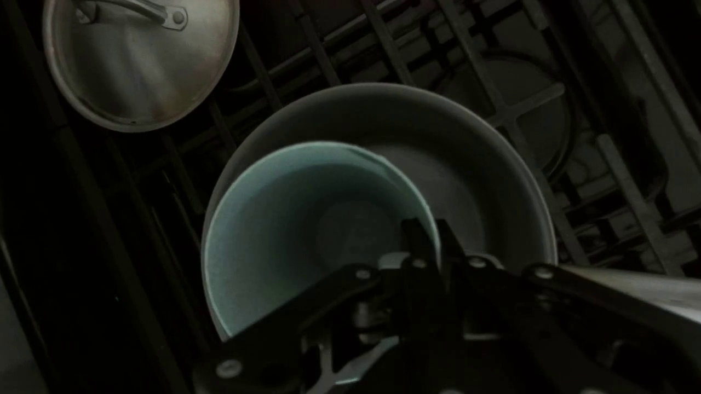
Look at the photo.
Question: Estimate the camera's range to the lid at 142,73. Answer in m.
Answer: 0.356 metres

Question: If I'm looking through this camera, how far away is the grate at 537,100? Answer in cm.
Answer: 29.4 centimetres

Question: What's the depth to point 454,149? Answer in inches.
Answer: 10.0 inches

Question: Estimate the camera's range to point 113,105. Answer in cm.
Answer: 36.5 centimetres

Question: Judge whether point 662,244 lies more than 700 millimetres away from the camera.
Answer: no

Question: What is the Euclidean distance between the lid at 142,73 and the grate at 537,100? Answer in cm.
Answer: 33.0 centimetres

